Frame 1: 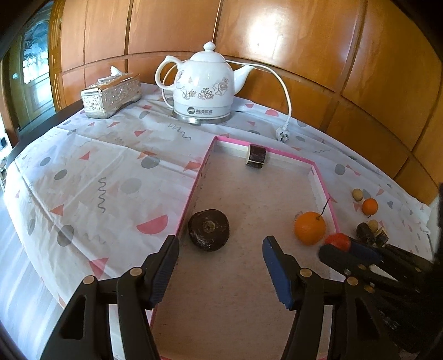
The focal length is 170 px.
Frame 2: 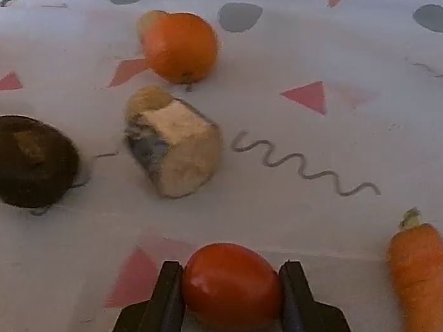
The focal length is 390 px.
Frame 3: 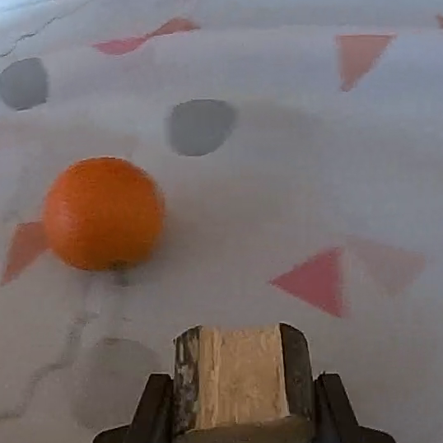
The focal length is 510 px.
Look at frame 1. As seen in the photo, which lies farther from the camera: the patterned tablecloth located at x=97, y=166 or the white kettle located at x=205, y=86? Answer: The white kettle
